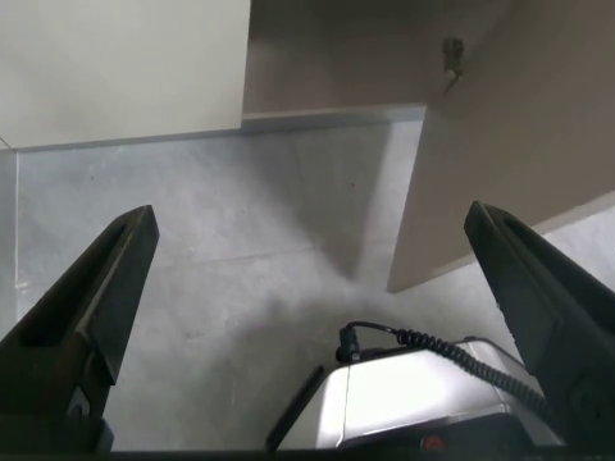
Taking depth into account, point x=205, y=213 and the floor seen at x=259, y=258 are 13.7 cm apart.
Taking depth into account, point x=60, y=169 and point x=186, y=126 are 27.7 cm apart.
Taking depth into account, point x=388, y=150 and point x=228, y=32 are 49.1 cm apart.
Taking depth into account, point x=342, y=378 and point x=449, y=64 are 57.8 cm apart.
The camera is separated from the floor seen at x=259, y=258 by 80.1 cm.
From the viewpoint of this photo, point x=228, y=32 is 53.2 cm away.
